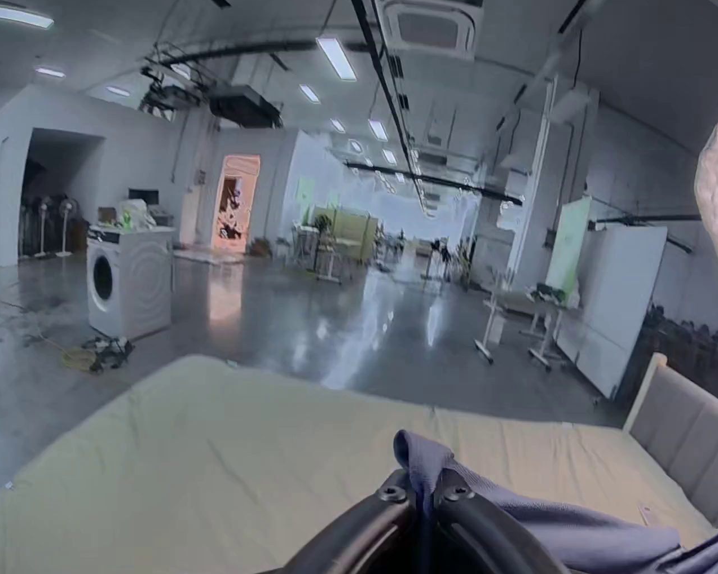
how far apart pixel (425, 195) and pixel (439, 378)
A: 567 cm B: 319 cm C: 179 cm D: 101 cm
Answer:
A
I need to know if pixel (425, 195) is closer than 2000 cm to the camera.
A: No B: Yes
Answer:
B
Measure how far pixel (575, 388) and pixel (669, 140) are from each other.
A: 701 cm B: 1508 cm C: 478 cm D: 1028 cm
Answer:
A
